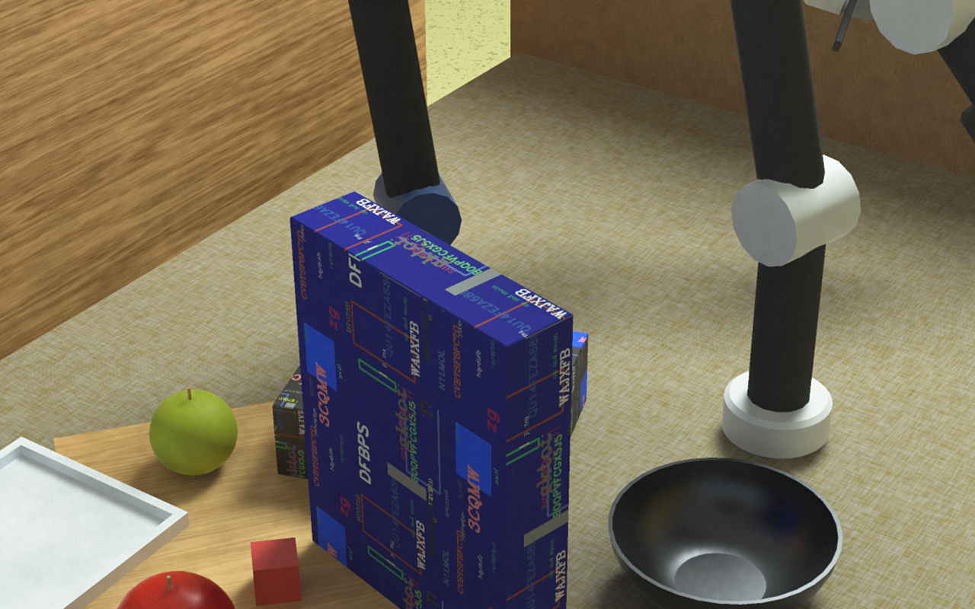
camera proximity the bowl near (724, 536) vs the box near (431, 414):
The box
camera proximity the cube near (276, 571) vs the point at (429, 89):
The cube near (276, 571)
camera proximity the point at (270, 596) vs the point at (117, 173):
The point at (270, 596)
